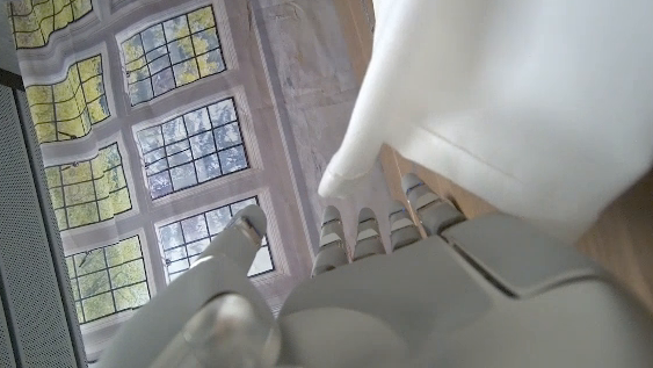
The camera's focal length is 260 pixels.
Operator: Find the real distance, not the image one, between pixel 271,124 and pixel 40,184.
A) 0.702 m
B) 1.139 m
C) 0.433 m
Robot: B
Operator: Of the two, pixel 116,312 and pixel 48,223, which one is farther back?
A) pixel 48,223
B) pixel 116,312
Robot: A
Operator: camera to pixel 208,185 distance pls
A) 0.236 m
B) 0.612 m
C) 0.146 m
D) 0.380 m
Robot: B
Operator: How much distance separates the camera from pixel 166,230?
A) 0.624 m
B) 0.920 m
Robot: A
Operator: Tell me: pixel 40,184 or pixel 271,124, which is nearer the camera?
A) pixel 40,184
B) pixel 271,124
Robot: B
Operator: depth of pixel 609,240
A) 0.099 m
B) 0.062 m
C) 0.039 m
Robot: A
